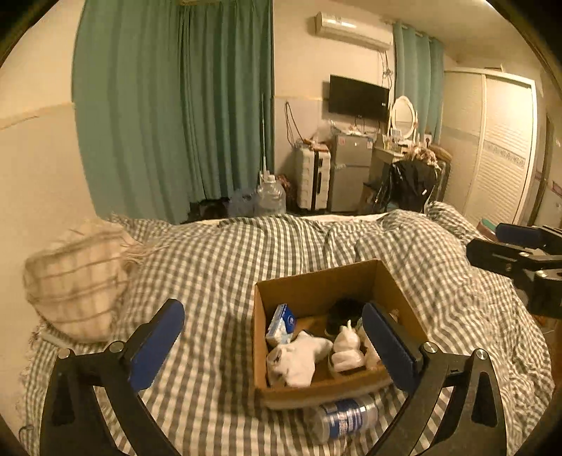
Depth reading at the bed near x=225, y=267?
0.414 metres.
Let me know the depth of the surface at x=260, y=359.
It's about 0.245 metres away.
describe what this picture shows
Gripper jaws reach over a bed with checked bedding, where an open box holds white bundled items and a small packet, with a TV, suitcase and wardrobe further back in the room.
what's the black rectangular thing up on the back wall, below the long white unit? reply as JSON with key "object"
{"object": "flat-screen TV"}
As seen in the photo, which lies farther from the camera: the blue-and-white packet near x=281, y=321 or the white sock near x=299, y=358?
Probably the blue-and-white packet.
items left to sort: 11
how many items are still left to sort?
11 items
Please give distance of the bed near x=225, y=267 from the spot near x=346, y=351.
Just about 0.270 metres.
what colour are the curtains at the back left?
They're a muted teal green.
